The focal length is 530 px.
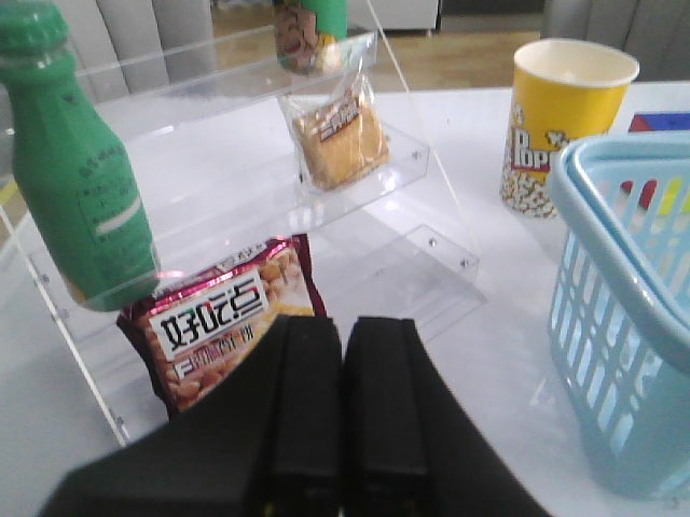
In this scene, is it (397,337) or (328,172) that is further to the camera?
(328,172)

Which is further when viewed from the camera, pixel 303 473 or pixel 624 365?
pixel 624 365

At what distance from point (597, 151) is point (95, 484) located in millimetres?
404

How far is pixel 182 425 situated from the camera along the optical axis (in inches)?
2.91

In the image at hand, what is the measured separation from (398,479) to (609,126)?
0.558m

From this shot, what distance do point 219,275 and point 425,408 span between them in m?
0.301

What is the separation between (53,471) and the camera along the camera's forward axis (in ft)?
1.274

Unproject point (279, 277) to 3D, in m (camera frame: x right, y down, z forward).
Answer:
(-0.048, 0.031, 0.387)

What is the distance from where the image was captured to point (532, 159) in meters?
0.572

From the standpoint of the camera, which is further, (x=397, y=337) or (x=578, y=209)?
(x=578, y=209)

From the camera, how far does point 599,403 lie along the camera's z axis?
0.377 m

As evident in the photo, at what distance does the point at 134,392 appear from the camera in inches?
17.18

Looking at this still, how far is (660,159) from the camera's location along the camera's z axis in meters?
0.402

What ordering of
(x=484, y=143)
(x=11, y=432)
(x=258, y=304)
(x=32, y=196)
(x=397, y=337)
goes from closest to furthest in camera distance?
(x=397, y=337) → (x=32, y=196) → (x=258, y=304) → (x=11, y=432) → (x=484, y=143)

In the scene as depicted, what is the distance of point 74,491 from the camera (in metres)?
0.060

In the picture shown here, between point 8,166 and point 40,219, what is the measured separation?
4.5 cm

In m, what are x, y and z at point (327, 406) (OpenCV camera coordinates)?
(-0.003, 0.027, 0.084)

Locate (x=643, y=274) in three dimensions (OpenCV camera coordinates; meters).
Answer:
(0.157, 0.021, 0.281)

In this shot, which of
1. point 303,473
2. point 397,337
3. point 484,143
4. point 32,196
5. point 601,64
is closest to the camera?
point 303,473

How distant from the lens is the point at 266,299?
0.384m

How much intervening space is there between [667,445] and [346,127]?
0.320 metres

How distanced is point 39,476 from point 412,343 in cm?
39.8

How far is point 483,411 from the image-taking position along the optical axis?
1.386 feet
